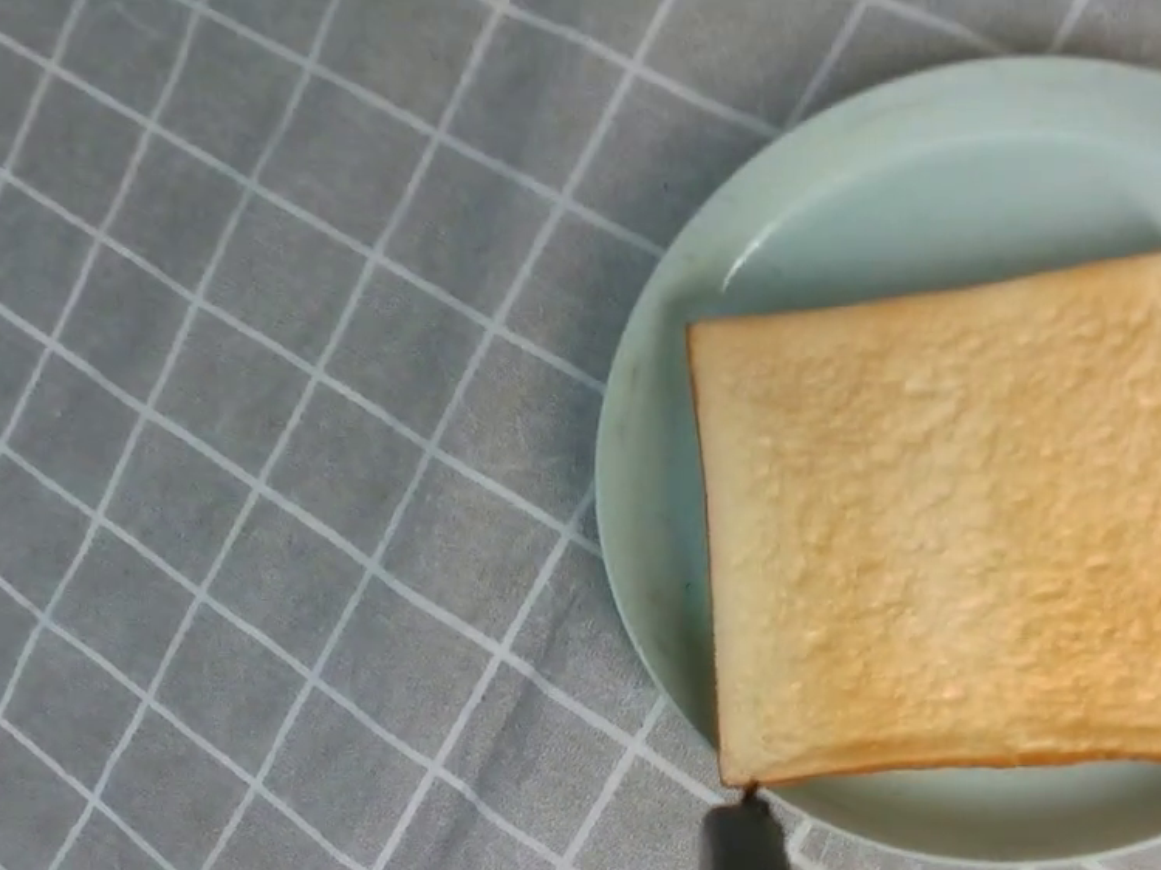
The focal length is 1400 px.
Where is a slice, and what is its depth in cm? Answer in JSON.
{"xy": [979, 578], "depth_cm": 30.7}
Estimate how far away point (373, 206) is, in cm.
42.1
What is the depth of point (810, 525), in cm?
32.1
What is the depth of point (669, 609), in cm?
37.0
